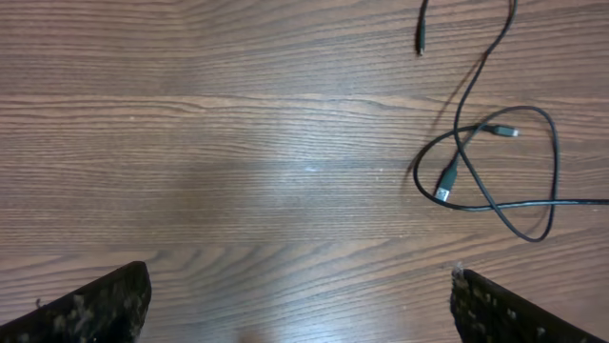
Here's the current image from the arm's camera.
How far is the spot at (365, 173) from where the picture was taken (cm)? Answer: 35 cm
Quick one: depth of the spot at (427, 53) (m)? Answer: 0.36 m
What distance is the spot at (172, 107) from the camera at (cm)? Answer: 32 cm
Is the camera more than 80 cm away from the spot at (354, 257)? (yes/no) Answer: no
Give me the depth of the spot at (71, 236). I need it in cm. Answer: 31 cm
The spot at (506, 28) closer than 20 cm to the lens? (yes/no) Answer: no
